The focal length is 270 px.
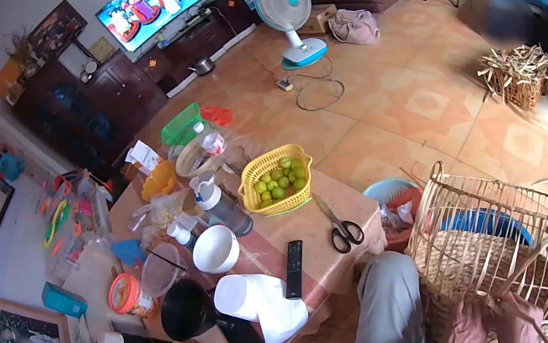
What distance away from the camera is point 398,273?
44.7 centimetres

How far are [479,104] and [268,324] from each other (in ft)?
4.768

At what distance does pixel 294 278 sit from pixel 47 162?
2436 mm

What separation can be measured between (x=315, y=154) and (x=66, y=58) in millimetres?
2768

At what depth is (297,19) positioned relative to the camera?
4.376ft

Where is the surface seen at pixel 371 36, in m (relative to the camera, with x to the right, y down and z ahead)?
(0.741, -1.080, 1.835)

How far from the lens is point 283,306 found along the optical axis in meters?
0.543

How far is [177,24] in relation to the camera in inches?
113.33

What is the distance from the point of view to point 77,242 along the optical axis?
1024mm

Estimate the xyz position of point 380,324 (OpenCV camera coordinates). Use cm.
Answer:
(19.6, 27.2, 40.7)

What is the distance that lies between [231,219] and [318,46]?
1.122 metres

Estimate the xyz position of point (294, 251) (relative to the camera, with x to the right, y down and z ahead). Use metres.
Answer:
(0.050, 0.192, 0.632)

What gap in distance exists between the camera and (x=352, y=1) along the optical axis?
6.242 ft

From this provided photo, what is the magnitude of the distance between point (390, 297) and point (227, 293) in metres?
0.327

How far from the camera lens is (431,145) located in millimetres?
1121

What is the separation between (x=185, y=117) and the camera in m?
1.271

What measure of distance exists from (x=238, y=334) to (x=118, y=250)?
0.593m

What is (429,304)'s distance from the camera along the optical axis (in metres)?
0.420

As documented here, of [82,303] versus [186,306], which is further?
[82,303]

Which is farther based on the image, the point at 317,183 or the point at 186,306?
the point at 317,183
